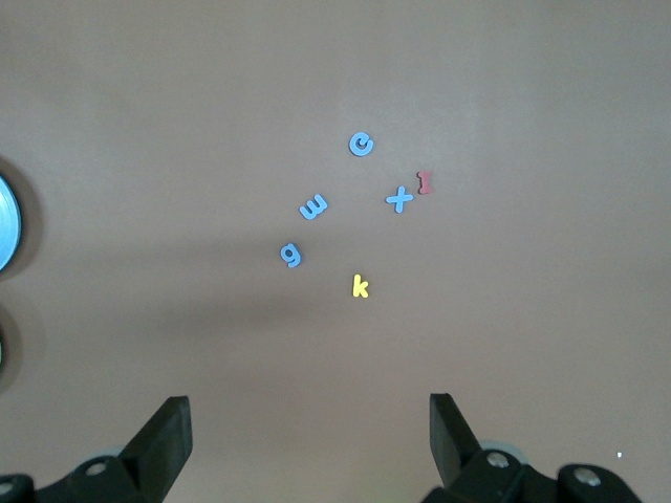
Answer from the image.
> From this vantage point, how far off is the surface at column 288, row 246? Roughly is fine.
Around 59 centimetres.
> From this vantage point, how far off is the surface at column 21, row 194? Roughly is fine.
Around 58 centimetres.
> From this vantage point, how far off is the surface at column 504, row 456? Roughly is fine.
Around 10 centimetres.
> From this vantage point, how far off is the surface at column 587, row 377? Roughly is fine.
Around 63 centimetres.
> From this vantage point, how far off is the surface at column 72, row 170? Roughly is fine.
Around 58 centimetres.
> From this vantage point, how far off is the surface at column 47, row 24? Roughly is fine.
Around 55 centimetres.
